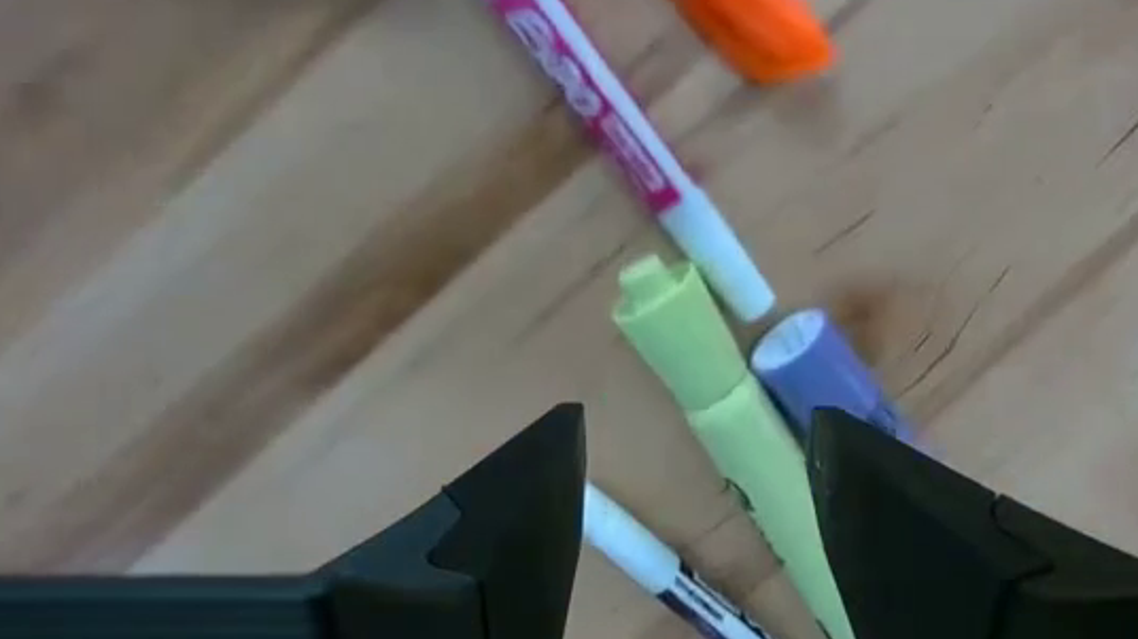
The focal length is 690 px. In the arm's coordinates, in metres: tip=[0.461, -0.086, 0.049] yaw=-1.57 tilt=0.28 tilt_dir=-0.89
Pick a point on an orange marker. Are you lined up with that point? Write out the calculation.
Orange marker: at (737, 11)
Where the gripper would land: (668, 397)
Error right in the picture: about 0.013 m
Error up in the picture: about 0.072 m
Picture right, in the arm's axes = (cos(yaw), sin(yaw)) = (cos(-1.57), sin(-1.57)) = (0.001, -1.000)
Picture up, in the arm's axes = (-sin(yaw), cos(yaw)) = (1.000, 0.001)
Move = error right * picture right + error up * picture up = 0.013 * (0.001, -1.000) + 0.072 * (1.000, 0.001) = (0.072, -0.013) m
Target = tip + move = (0.461, -0.086) + (0.072, -0.013) = (0.533, -0.099) m
Distance to move = sqrt(0.072^2 + (-0.013)^2) = 0.073 m
Lined up (within 0.02 m)? 0.073 >= 0.02, so no
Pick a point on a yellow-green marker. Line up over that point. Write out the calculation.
Yellow-green marker: at (693, 349)
Where the gripper would land: (668, 397)
Error right in the picture: about 0.004 m
Error up in the picture: about 0.011 m
Picture right, in the arm's axes = (cos(yaw), sin(yaw)) = (cos(-1.57), sin(-1.57)) = (0.001, -1.000)
Picture up, in the arm's axes = (-sin(yaw), cos(yaw)) = (1.000, 0.001)
Move = error right * picture right + error up * picture up = 0.004 * (0.001, -1.000) + 0.011 * (1.000, 0.001) = (0.011, -0.004) m
Target = tip + move = (0.461, -0.086) + (0.011, -0.004) = (0.472, -0.090) m
Distance to move = sqrt(0.011^2 + (-0.004)^2) = 0.012 m
Lined up before moving (within 0.02 m)? 0.012 < 0.02, so yes
